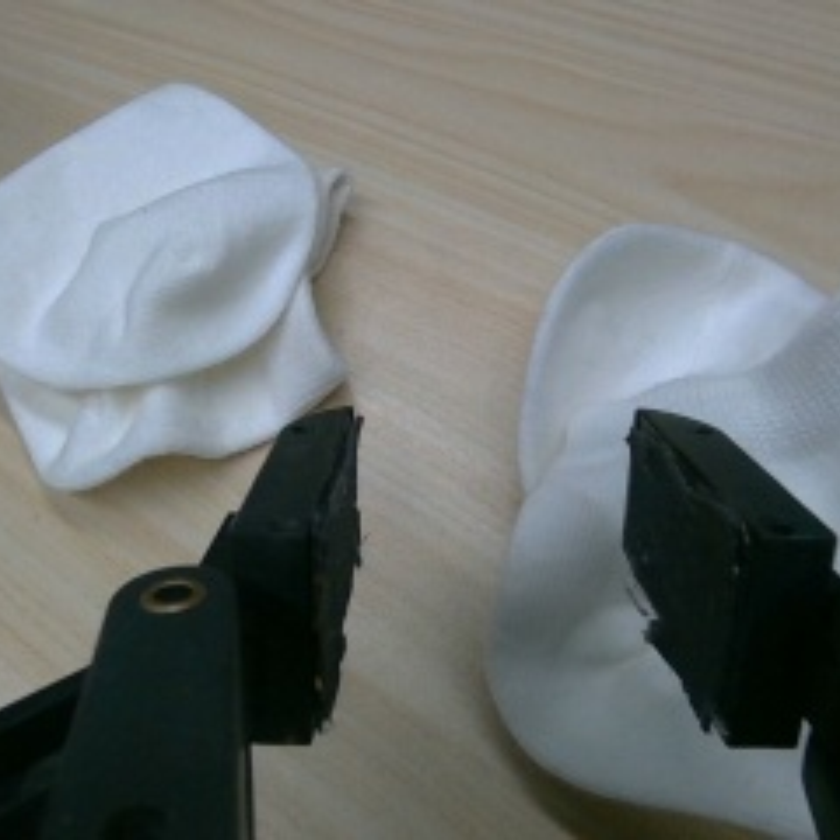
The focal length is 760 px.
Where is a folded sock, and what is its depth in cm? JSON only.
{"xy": [141, 278], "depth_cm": 14.6}
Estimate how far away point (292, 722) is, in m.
0.073
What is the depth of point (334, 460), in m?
0.084
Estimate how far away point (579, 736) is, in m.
0.112
